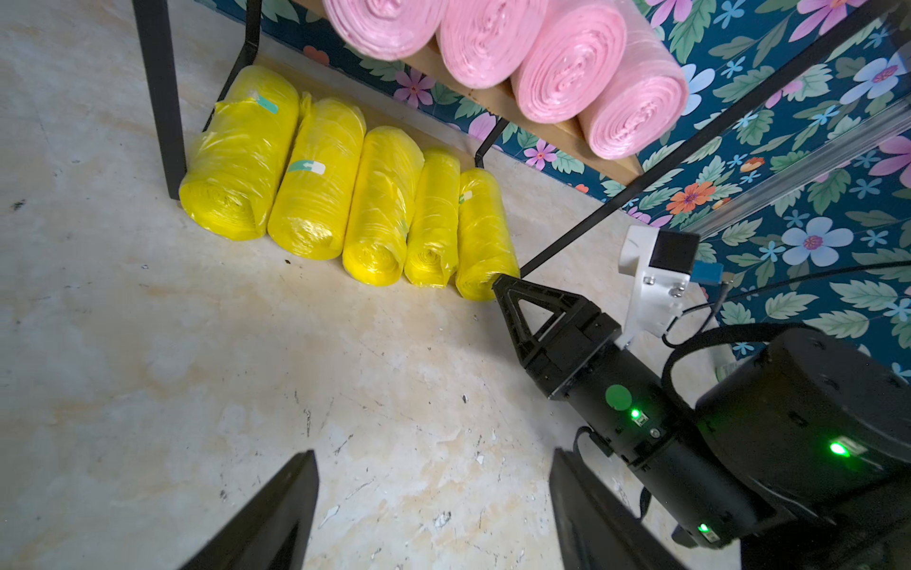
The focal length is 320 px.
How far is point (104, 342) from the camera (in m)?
0.18
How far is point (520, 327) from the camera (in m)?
0.24
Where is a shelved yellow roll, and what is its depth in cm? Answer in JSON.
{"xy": [390, 167], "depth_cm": 27.3}
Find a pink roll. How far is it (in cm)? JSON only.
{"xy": [640, 103], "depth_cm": 16.2}
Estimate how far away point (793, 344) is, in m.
0.14
